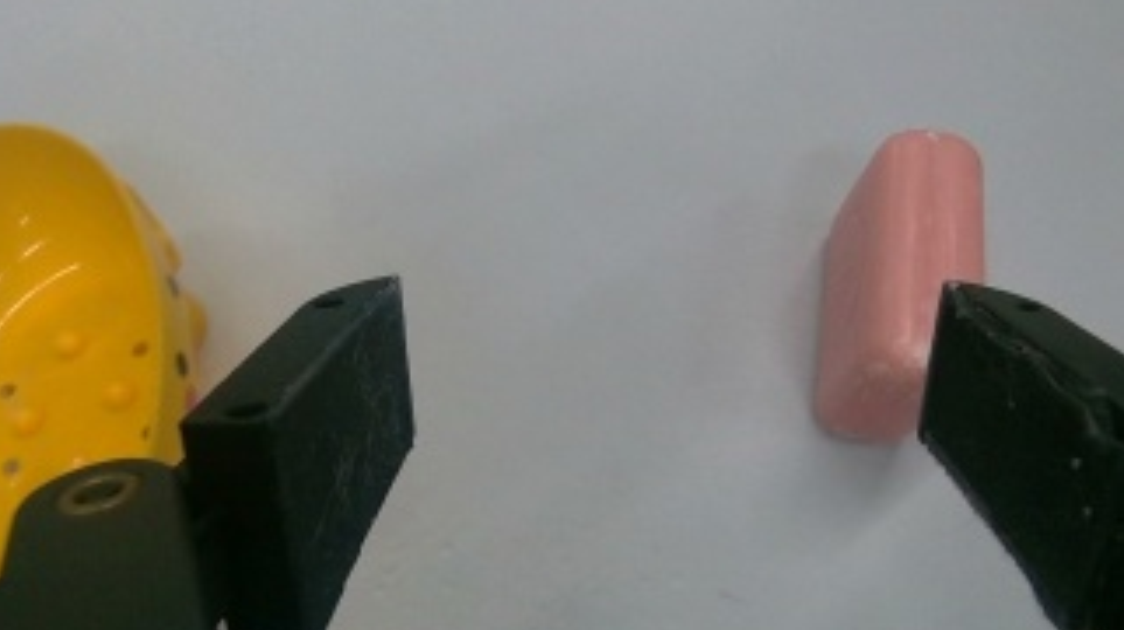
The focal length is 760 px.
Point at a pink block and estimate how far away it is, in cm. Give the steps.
Location: (905, 243)
Opposite edges: (890, 438), (915, 131)
Apparent size = √((915 - 890)² + (438 - 131)²) = 308 px
Physical size ≈ 8.4 cm
Distance from the camera = focal length × physical size / apparent size = 760 × 8.4 / 308 = 20.7 cm
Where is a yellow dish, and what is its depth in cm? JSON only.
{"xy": [40, 320], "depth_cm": 19.5}
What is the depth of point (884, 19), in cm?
30.0
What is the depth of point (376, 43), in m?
0.275
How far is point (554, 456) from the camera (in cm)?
21.6
